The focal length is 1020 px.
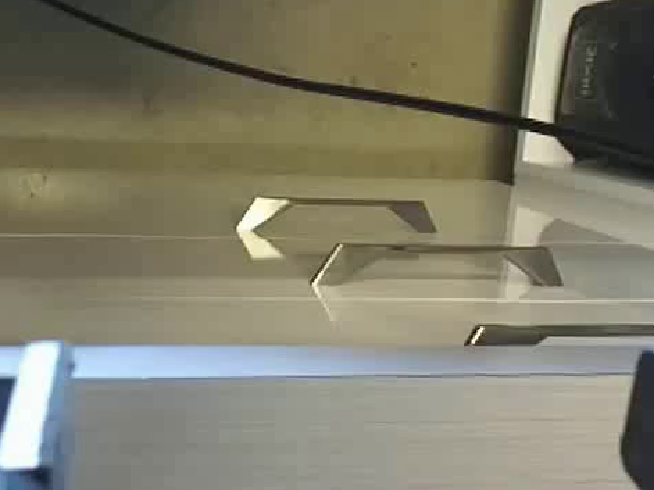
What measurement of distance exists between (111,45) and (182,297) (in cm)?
55.0

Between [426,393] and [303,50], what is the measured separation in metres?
0.822

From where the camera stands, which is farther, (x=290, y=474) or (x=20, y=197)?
(x=20, y=197)

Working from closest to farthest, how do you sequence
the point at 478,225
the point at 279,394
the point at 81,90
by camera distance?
the point at 279,394
the point at 478,225
the point at 81,90

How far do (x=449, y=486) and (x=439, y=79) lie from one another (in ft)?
2.840

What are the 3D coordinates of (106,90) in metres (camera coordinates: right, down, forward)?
(-0.252, -0.177, 1.144)

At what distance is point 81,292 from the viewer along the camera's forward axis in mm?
667

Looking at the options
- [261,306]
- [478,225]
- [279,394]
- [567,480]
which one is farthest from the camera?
[478,225]

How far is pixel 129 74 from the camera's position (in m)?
1.148

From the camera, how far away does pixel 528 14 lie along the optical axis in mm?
1248

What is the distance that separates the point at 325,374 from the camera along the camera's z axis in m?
0.397

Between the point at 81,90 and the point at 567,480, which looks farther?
the point at 81,90

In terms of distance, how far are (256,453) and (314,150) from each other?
85.8 centimetres

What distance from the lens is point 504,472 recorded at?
431 millimetres

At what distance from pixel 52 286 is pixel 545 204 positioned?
525 mm

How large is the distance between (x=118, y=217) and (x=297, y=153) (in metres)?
0.387

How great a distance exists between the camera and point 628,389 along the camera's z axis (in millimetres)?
438

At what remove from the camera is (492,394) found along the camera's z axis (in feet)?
1.381

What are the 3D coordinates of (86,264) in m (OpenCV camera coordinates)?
(-0.176, 0.014, 0.732)

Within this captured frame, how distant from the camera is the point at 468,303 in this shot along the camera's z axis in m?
0.697

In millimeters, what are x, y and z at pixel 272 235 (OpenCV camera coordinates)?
(-46, -8, 842)

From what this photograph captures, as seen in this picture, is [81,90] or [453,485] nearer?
[453,485]

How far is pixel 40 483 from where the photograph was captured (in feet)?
0.385
